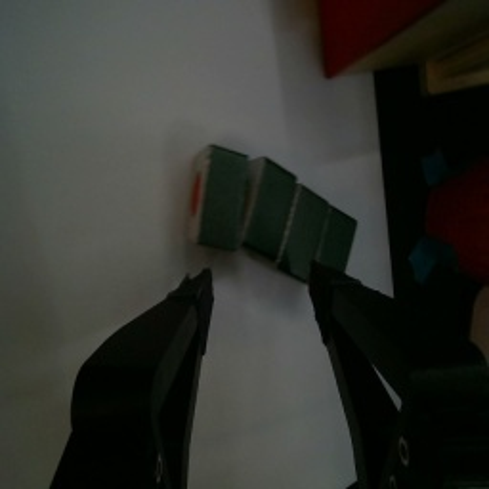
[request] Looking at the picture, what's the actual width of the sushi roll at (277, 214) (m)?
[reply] roughly 0.022 m
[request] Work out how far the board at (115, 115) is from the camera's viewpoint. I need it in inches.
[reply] The depth is 6.1 in.
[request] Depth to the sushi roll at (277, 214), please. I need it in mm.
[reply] The sushi roll at (277, 214) sits about 158 mm away.
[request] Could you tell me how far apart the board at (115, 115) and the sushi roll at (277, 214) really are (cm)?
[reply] It's about 9.3 cm.
